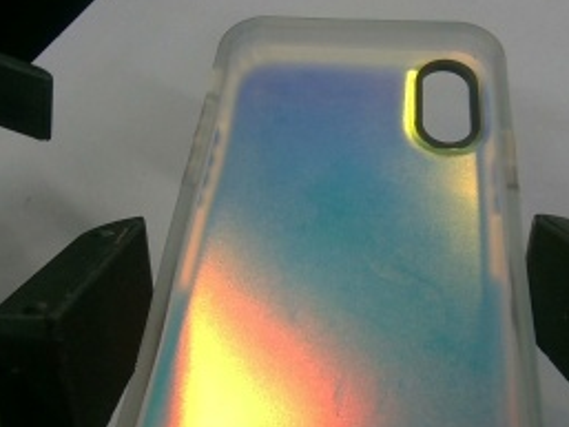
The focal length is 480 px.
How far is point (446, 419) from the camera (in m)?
0.074
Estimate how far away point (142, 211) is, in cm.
24.9
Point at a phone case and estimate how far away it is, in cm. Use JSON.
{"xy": [333, 394], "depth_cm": 7.7}
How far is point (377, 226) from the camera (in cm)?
9.3
